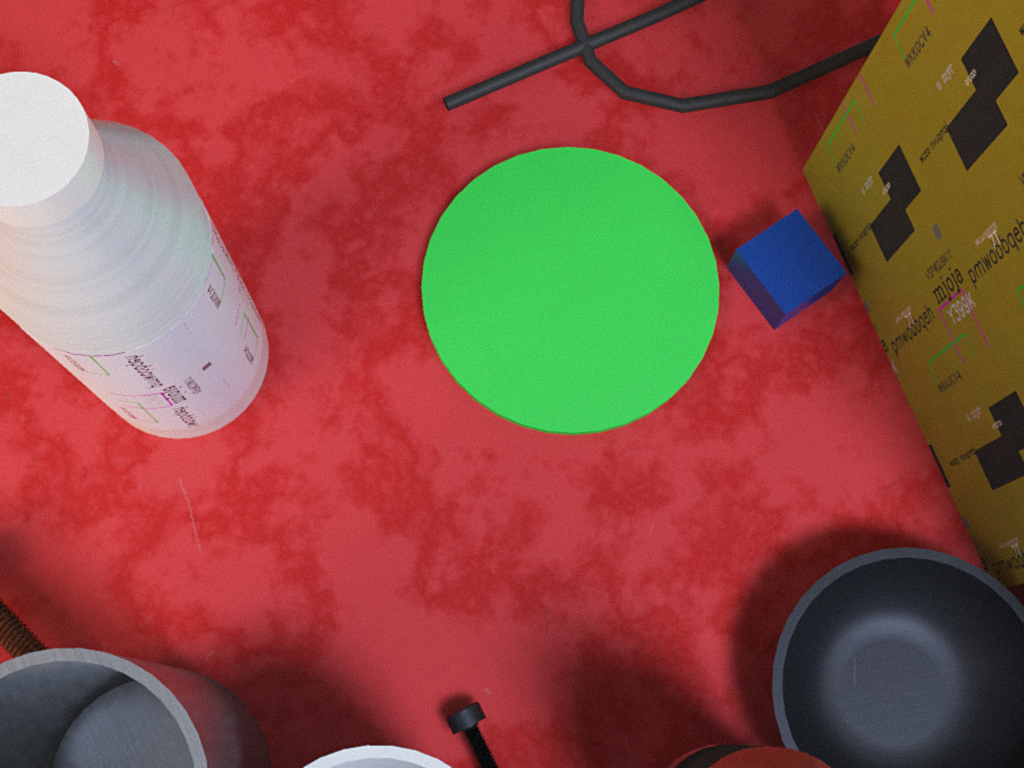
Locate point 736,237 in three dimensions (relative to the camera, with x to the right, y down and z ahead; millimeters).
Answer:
(76, -49, 498)

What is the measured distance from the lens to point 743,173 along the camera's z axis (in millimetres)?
504

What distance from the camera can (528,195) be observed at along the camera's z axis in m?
0.496

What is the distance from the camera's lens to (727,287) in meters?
0.494

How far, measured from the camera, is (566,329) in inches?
19.11

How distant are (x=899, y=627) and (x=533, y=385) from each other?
13.9cm

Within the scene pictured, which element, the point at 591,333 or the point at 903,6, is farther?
the point at 591,333

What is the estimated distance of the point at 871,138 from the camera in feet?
1.437

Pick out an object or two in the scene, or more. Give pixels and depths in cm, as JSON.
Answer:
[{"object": "coaster", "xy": [570, 290], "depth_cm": 48.9}, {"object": "block", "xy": [785, 269], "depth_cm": 47.6}]

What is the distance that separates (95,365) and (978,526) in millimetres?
273

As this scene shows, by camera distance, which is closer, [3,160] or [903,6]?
[3,160]

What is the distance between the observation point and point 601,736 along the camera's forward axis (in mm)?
460

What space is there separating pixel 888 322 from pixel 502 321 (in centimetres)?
12.5

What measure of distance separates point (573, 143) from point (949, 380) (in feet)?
0.489

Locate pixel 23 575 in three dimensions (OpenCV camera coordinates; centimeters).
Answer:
(-15.4, 6.0, 46.7)

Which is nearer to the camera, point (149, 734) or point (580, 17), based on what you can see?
point (149, 734)

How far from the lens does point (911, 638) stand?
465mm

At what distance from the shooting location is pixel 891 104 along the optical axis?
416 mm
